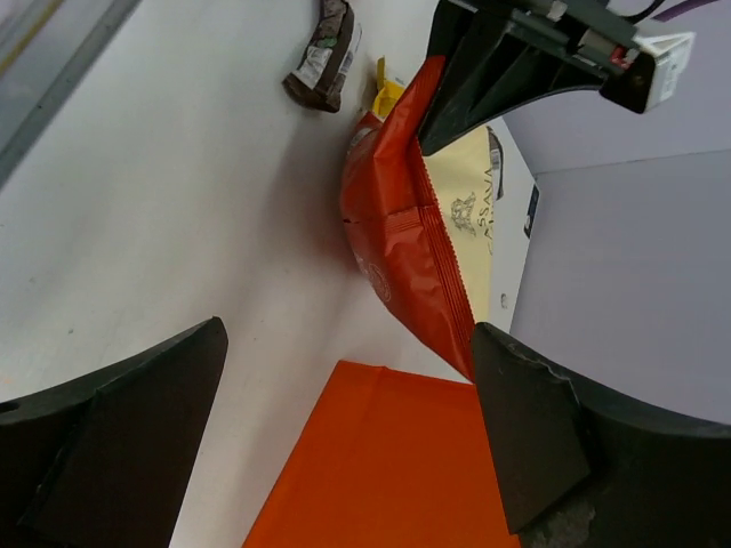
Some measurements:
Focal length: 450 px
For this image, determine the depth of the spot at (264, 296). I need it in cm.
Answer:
38.8 cm
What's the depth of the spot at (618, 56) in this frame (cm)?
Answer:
24.7 cm
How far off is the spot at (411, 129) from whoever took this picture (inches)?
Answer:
10.0 in
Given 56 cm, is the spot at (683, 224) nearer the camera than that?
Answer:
No
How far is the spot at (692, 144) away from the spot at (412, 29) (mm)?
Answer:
527 mm
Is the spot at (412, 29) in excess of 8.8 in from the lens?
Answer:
Yes
